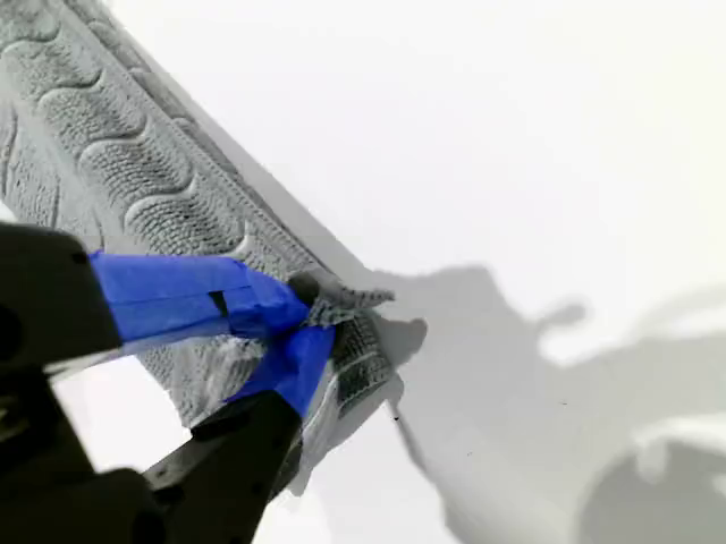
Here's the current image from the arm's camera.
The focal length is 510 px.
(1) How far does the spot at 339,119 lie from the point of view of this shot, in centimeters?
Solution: Somewhere near 13.8 cm.
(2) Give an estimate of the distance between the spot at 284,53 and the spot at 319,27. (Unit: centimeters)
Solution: My estimate is 1.3 cm.
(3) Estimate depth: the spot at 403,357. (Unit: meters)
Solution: Somewhere near 0.148 m.
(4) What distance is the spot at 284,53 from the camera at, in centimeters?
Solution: 14.2 cm, roughly.
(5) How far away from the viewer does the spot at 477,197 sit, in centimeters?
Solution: That's 12.5 cm.
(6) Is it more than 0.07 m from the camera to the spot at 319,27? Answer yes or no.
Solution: yes
